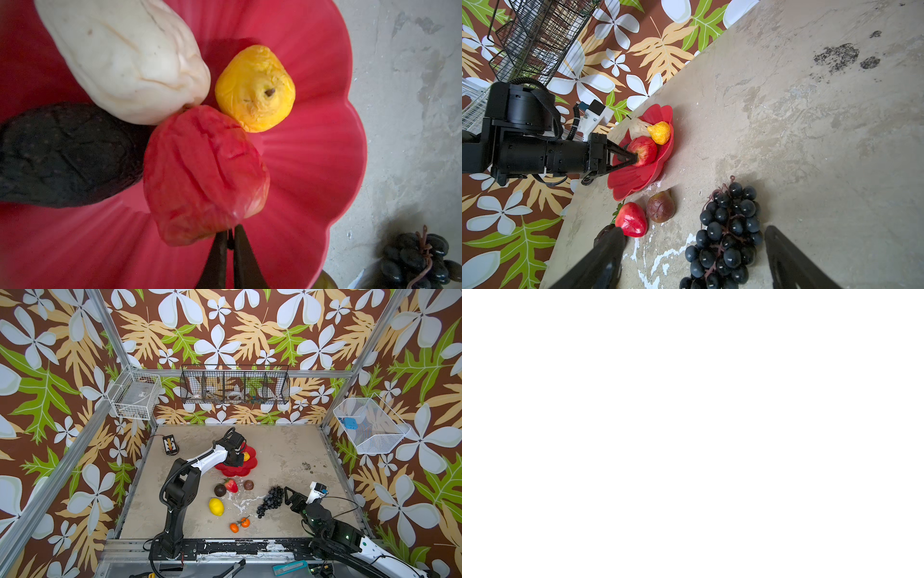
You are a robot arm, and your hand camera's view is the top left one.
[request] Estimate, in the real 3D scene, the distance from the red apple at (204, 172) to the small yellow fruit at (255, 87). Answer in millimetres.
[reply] 53 mm
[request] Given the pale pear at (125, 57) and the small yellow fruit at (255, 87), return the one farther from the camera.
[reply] the small yellow fruit
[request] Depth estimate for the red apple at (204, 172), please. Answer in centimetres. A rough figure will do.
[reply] 8 cm
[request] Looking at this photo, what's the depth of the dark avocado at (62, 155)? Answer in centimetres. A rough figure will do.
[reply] 8 cm
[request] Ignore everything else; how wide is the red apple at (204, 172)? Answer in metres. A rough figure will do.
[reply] 0.06 m
